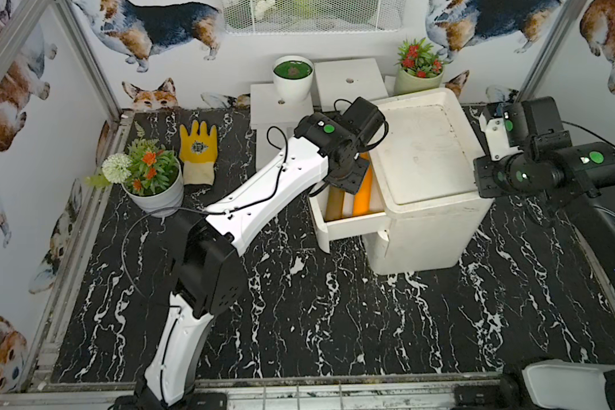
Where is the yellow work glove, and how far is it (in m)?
(198, 146), 1.132 m
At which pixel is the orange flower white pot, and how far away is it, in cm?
(151, 178), 92.3 cm
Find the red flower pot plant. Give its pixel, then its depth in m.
(419, 66), 0.950 m
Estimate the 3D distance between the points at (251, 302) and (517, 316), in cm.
54.1
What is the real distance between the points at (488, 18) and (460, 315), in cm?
70.6
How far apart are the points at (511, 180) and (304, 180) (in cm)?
29.6
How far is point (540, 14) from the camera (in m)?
1.06
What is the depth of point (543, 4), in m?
1.04
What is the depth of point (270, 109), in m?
1.01
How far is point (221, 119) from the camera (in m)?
1.22
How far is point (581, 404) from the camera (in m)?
0.55
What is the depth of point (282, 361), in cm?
81.6
